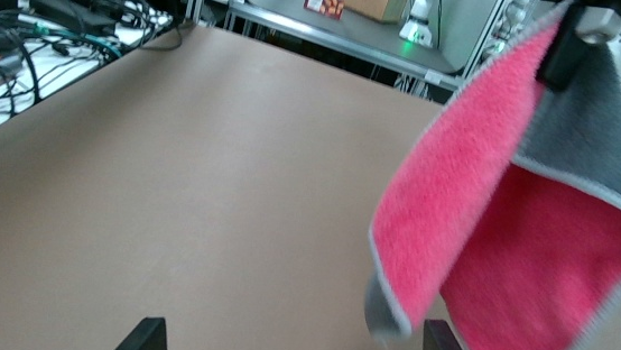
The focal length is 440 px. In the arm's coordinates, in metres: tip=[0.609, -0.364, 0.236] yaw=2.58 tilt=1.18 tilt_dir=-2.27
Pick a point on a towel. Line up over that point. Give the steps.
Towel: at (513, 212)
Going straight down, the gripper lands: below the picture
Gap right in the picture ≈ 0.147 m
Gap up in the picture ≈ 0.132 m
Picture right, in the arm's axes = (cos(yaw), sin(yaw)) = (cos(2.58), sin(2.58)) = (-0.846, 0.533)
Picture up, in the arm's axes = (-sin(yaw), cos(yaw)) = (-0.533, -0.846)
Move = gap right × picture right + gap up × picture up = 0.147 × (-0.846, 0.533) + 0.132 × (-0.533, -0.846) = (-0.195, -0.033) m
Goal = tip + move = (0.609, -0.364) + (-0.195, -0.033) = (0.414, -0.397) m
Length of the move = √((-0.195)² + (-0.033)²) = 0.198 m
Lined up already (within 0.02 m)? 0.198 ≥ 0.02, so no
